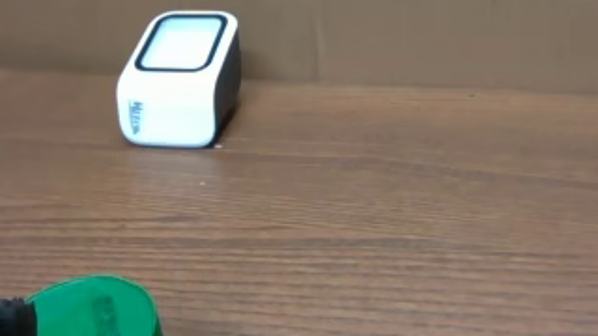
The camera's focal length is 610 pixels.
Find the real distance, not the image one, between the spot at (4, 146) and the spot at (213, 107).
a: 20.4 cm
b: 85.6 cm
c: 41.8 cm
a
Tell me the distance between the spot at (77, 215) and the spot at (389, 131).
a: 26.4 cm
b: 16.3 cm
a
How far off is the spot at (77, 215) from whoever took this picture?
a: 22.8 cm
b: 11.3 cm
c: 45.8 cm
c
Camera-to-spot at (213, 107) range?
a: 13.2 cm
b: 26.1 cm
c: 51.6 cm
c
